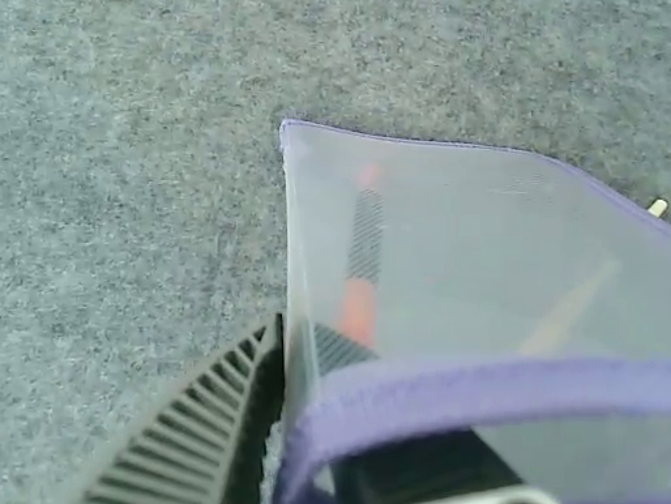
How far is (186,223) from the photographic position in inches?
10.99

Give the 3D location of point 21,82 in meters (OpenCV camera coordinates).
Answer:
(-0.156, -0.084, 0.292)

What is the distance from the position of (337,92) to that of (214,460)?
0.235 m

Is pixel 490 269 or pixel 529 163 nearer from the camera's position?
pixel 490 269

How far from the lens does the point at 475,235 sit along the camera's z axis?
255 millimetres

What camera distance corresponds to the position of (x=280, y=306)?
27.2 centimetres

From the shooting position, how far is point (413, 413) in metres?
0.086

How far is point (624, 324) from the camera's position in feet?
0.805

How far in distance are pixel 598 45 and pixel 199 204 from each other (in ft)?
0.714

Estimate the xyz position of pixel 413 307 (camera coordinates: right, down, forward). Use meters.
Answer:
(0.031, 0.022, 0.234)

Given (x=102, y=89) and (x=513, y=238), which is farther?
(x=102, y=89)

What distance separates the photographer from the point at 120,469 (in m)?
0.084

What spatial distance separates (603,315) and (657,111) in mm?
119

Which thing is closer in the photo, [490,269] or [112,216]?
[490,269]

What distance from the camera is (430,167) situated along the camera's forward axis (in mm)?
272

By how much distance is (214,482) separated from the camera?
83 mm

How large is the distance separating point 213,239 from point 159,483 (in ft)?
0.664

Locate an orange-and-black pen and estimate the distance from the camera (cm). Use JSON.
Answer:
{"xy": [360, 269], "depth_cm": 24.4}
